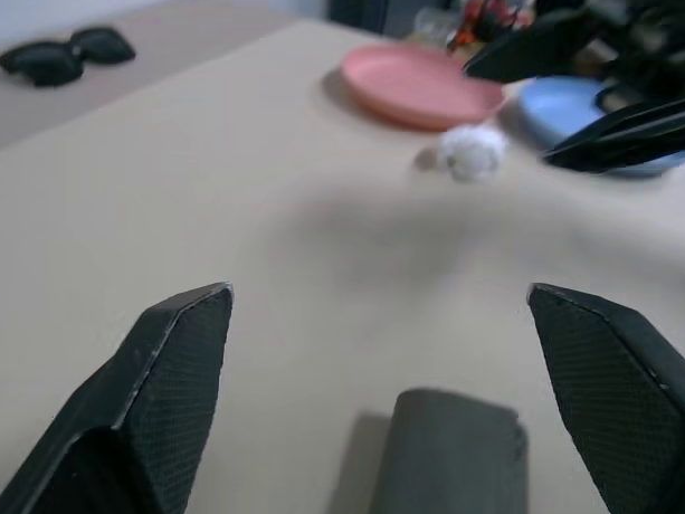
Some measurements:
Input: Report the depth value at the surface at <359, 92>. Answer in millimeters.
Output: approx. 471 mm
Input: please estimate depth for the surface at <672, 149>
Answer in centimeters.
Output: approx. 18.3 cm
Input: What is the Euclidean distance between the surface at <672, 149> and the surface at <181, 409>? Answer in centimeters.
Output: approx. 21.1 cm
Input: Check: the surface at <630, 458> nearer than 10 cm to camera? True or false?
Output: true
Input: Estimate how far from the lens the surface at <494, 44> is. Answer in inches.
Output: approx. 9.3 in
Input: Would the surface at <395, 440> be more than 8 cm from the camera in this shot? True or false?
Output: true
